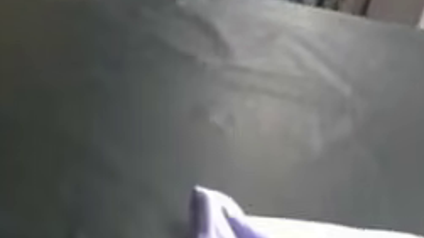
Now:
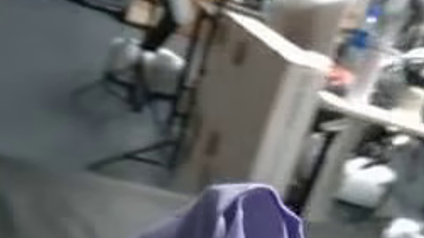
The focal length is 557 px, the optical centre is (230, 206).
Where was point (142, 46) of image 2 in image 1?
out of view
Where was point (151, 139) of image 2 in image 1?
hidden
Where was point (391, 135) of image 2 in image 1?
out of view
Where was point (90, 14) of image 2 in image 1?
out of view
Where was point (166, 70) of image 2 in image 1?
out of view
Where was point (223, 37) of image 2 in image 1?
out of view
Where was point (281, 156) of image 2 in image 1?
out of view
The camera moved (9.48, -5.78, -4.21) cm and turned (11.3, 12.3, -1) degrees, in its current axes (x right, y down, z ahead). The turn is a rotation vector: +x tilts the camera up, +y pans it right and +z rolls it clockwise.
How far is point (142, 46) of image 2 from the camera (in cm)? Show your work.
Same point in image 1: out of view, so can't triangulate
Depth ≈ 376.2 cm
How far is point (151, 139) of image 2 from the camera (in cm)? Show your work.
Same point in image 1: hidden, so can't triangulate
Depth ≈ 309.4 cm
